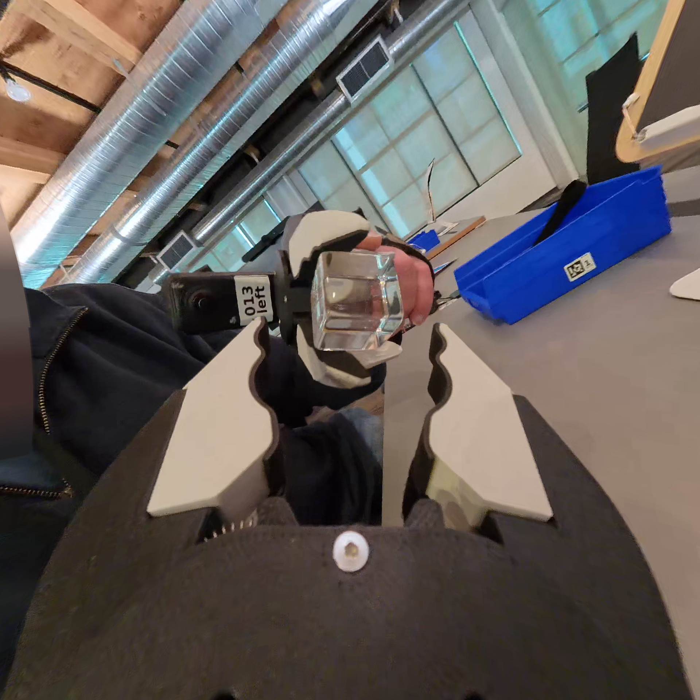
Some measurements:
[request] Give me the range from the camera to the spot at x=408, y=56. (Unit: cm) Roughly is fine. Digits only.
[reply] 388
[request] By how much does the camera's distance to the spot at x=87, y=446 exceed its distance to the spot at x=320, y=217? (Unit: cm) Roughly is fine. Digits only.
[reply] 10
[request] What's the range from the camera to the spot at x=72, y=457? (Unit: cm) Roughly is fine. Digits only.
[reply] 23
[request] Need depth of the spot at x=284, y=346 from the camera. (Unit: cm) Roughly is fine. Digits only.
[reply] 47
